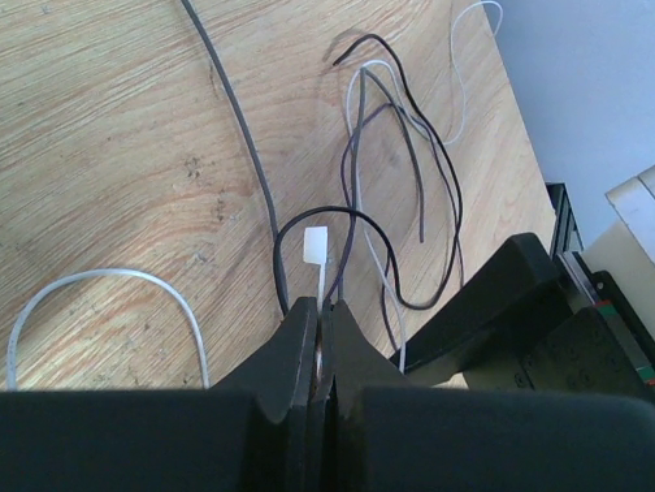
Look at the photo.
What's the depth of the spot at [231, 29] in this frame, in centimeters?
roughly 22.9 centimeters

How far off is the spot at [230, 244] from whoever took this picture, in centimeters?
roughly 21.1 centimeters

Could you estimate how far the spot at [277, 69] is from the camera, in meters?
roughly 0.251 meters

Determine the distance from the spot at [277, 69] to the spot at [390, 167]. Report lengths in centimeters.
roughly 10.7 centimeters

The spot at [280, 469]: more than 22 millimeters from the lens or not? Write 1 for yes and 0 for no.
1

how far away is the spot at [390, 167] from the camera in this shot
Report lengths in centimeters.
roughly 32.8 centimeters

